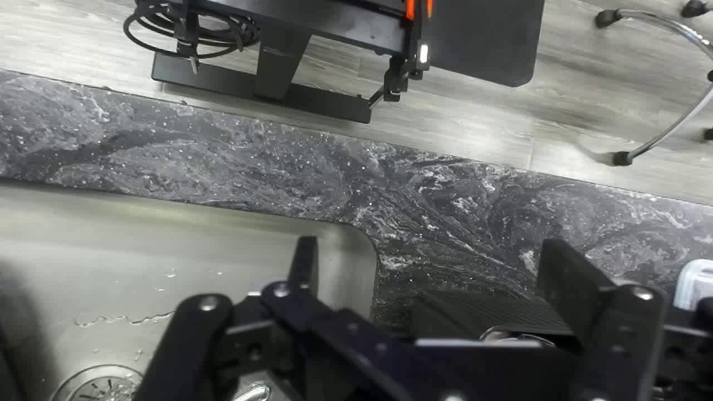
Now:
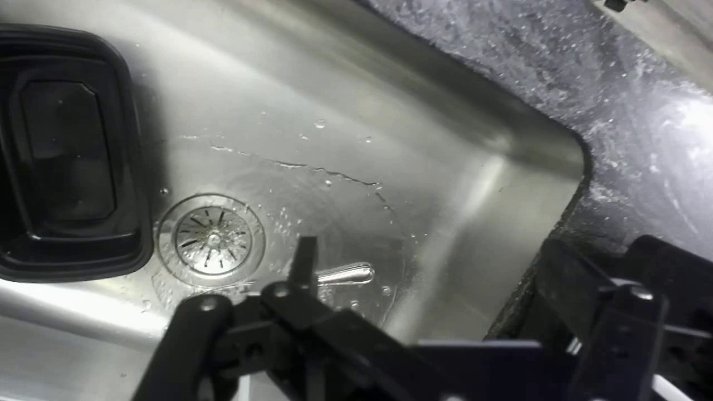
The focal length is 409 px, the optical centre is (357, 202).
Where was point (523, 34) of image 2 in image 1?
[261, 168]
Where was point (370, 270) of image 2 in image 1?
[264, 389]
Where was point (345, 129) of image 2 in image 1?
[195, 270]
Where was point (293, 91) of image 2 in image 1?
[138, 255]
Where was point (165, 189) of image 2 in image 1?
[43, 379]
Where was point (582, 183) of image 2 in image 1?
[377, 258]
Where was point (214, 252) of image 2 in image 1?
out of view
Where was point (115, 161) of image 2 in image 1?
out of view
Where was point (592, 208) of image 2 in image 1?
[393, 276]
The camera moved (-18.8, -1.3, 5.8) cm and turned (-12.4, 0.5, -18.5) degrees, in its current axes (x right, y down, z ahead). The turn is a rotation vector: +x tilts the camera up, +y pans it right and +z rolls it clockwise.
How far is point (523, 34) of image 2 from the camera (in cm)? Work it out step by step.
Match in image 1: (261, 168)
Lens distortion: small
With the camera's turn undone = (261, 168) rotated by (12.4, -0.5, 18.5) degrees = (284, 46)
Disparity in x = 284 − 523 = -239 px
Pixels from centre = 284 − 357 = -73 px
Depth = (focal length × move right − pixels from centre × move ahead) ÷ disparity = (409 × (-18.8) − (-73) × 5.8) ÷ (-239) = (-7689.2 − (-423.4)) ÷ (-239) = -7265.8 ÷ (-239) = 30.4 cm
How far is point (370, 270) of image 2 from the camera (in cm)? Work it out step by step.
Match in image 1: (264, 389)
Lens distortion: small
With the camera's turn undone = (264, 389) rotated by (12.4, -0.5, 18.5) degrees = (228, 256)
Disparity in x = 228 − 370 = -142 px
Pixels from centre = 228 − 357 = -129 px
Depth = (focal length × move right − pixels from centre × move ahead) ÷ disparity = (409 × (-18.8) − (-129) × 5.8) ÷ (-142) = (-7689.2 − (-748.2)) ÷ (-142) = -6941 ÷ (-142) = 48.9 cm
